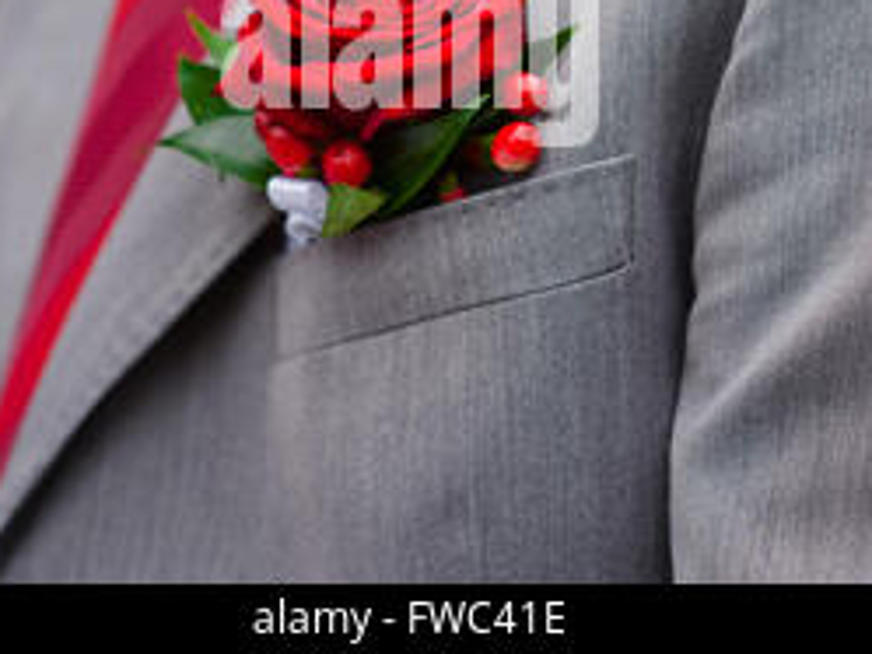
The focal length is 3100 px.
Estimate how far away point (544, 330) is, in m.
0.781
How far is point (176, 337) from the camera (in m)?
0.859
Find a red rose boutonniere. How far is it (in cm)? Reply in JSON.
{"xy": [365, 47], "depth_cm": 78.8}
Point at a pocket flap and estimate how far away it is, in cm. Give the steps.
Pixel: (457, 257)
Opposite edges: (278, 313), (632, 201)
Size in pixels = √((632 − 278)² + (313 − 201)²) = 371 px
Physical size ≈ 9.5 cm
Distance from the camera = focal length × physical size ÷ size in pixels = 3100 × 9.5 ÷ 371 = 79.4 cm
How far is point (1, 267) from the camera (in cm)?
101.2
